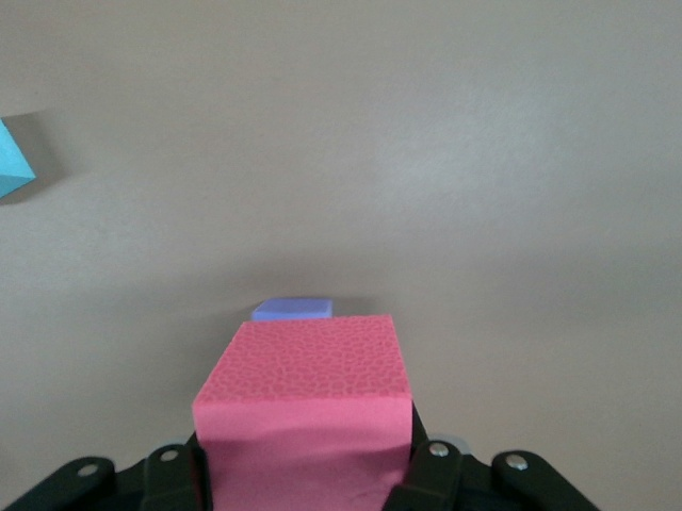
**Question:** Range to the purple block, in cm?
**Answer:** 33.1

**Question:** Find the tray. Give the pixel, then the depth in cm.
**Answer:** not in this picture

